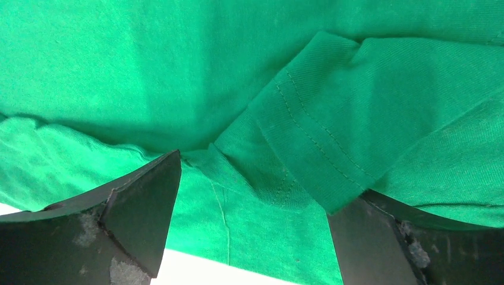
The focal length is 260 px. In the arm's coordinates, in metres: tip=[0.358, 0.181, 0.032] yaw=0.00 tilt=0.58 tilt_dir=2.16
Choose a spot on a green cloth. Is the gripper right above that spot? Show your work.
Green cloth: at (319, 99)
Spot straight below the gripper: (249, 170)
Error right in the image ≈ 0.036 m
Error up in the image ≈ 0.047 m
Image right, in the arm's axes = (cos(yaw), sin(yaw)) = (cos(0.00), sin(0.00)) = (1.000, 0.000)
Image up, in the arm's axes = (-sin(yaw), cos(yaw)) = (0.000, 1.000)
Move = error right × image right + error up × image up = 0.036 × (1.000, 0.000) + 0.047 × (0.000, 1.000) = (0.036, 0.047) m
New position = tip + move = (0.358, 0.181) + (0.036, 0.047) = (0.394, 0.228) m
Distance to move = √(0.036² + 0.047²) = 0.059 m
Lined up (within 0.02 m)? 0.059 ≥ 0.02, so no
